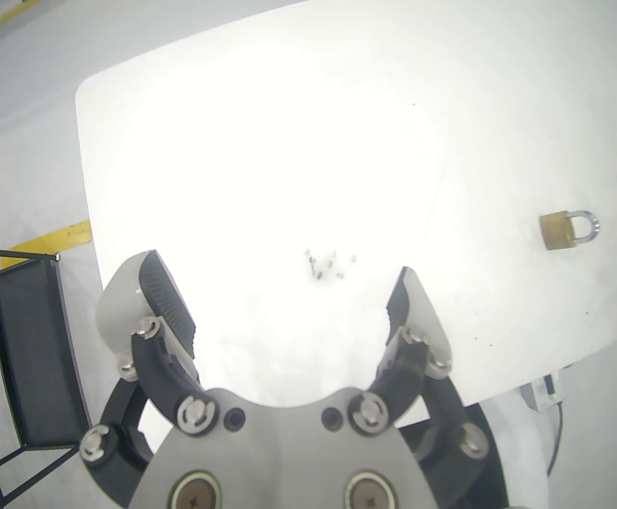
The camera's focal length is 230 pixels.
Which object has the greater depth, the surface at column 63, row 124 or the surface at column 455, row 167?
surface at column 63, row 124
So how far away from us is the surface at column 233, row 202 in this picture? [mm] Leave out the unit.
296
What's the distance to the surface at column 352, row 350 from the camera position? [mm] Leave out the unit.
278
